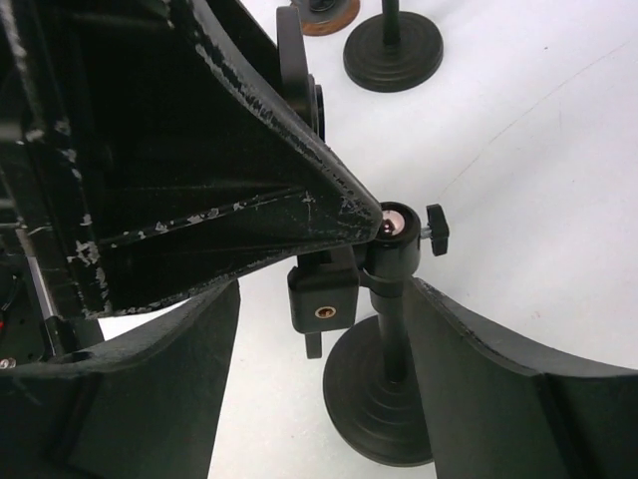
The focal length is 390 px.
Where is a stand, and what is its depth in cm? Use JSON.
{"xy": [393, 52], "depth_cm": 42.8}
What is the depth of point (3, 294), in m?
0.39
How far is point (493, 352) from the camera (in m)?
0.08
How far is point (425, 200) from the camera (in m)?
0.37
